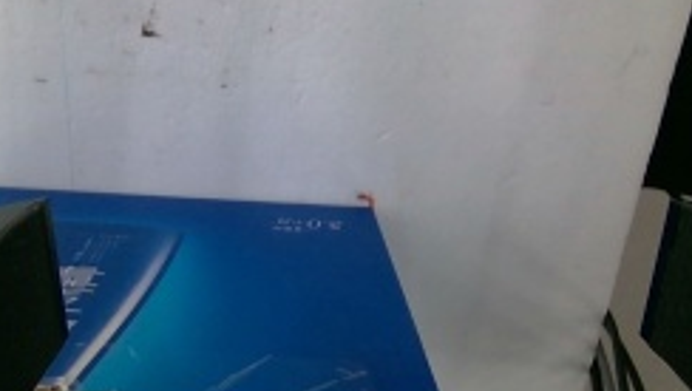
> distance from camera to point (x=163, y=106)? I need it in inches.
Approx. 11.5 in.
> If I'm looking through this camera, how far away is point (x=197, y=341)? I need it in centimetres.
Approx. 18.7 cm.
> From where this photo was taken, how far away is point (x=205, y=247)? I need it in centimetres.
Approx. 25.1 cm.
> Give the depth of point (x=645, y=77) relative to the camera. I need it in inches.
Approx. 12.4 in.
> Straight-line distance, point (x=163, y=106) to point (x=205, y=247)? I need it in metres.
Approx. 0.082 m.
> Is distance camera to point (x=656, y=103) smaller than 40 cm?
Yep.
